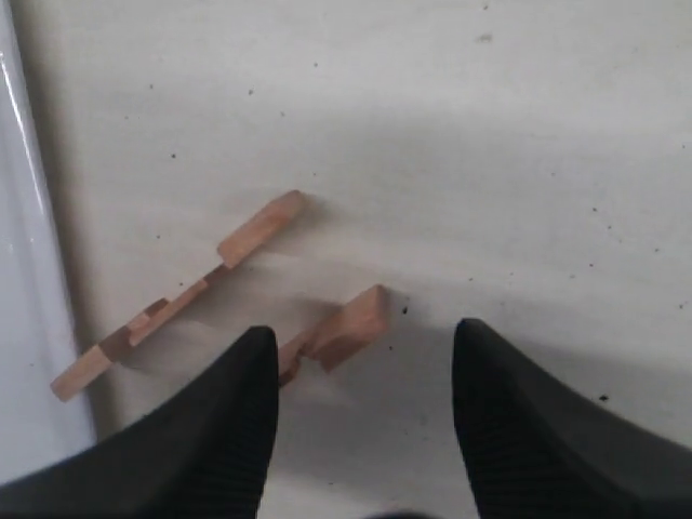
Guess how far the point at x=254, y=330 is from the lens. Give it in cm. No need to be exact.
It's roughly 11 cm from the lens.
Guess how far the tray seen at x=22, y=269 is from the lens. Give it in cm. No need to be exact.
It's roughly 16 cm from the lens.
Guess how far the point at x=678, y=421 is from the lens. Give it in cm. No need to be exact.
It's roughly 14 cm from the lens.
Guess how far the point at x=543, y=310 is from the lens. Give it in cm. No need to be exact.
It's roughly 14 cm from the lens.
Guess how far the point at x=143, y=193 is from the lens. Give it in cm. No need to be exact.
It's roughly 15 cm from the lens.
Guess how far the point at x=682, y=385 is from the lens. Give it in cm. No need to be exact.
It's roughly 14 cm from the lens.
